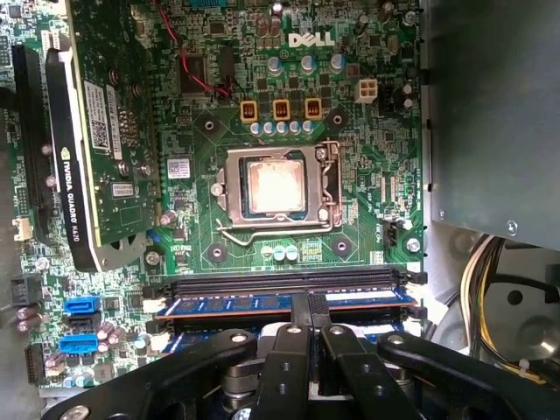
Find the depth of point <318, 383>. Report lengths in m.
Looks like 0.124 m.
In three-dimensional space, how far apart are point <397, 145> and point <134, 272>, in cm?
Estimated: 17.5 cm.
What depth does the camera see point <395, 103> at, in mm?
Close to 201 mm.
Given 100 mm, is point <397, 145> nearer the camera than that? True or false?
false
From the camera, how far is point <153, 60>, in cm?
Looks like 19.8 cm.
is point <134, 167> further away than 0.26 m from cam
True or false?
false
